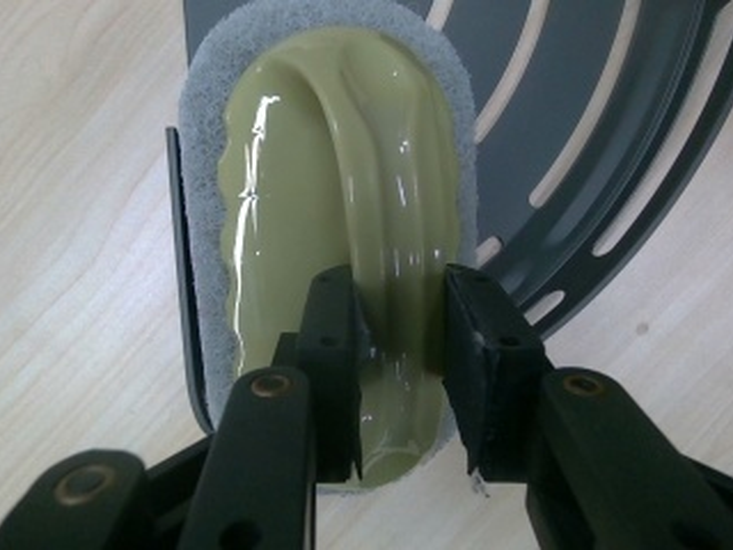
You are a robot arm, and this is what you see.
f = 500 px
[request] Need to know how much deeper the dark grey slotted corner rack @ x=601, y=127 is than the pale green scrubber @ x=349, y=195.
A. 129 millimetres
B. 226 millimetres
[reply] A
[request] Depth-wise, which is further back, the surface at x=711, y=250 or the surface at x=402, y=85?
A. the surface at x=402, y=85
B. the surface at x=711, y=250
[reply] B
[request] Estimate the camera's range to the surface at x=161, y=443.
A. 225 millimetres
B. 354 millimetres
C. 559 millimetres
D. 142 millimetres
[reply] A
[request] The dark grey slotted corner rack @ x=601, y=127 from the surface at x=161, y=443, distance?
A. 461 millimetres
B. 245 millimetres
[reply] B
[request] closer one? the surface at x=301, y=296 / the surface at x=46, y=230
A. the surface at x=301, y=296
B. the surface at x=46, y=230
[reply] A
